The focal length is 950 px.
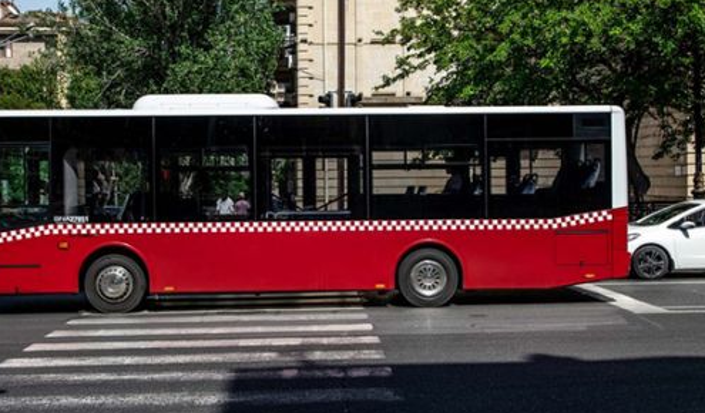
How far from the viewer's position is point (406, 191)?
13.6 metres

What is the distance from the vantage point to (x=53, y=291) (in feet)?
43.7

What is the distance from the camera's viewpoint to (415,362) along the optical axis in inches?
377

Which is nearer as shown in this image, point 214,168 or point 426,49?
point 214,168

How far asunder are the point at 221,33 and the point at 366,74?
621 centimetres

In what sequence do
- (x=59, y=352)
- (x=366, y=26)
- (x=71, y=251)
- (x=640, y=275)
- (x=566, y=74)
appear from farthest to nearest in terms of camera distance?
(x=366, y=26) → (x=566, y=74) → (x=640, y=275) → (x=71, y=251) → (x=59, y=352)

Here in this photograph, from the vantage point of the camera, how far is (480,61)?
20.7 m

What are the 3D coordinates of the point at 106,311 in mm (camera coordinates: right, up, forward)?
(-3525, -1497, 13569)

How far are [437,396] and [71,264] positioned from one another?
7070 millimetres

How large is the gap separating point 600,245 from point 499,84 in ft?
26.9

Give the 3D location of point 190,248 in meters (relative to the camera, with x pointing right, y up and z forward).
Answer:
(-2.30, -0.59, 13.42)

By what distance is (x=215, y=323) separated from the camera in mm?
12500

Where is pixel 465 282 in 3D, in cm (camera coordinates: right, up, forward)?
(160, -108, 1369)

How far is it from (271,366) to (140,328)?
133 inches

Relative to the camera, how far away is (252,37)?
99.5ft

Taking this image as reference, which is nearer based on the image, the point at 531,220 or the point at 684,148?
the point at 531,220

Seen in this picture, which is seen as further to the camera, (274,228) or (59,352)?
(274,228)

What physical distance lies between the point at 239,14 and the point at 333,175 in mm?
18097

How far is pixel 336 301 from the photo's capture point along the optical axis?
14.9 m

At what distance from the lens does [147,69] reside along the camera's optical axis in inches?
1249

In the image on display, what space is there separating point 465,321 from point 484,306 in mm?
1572

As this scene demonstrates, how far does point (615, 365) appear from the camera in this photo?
367 inches

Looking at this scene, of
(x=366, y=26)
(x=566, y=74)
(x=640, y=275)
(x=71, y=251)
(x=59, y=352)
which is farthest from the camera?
(x=366, y=26)
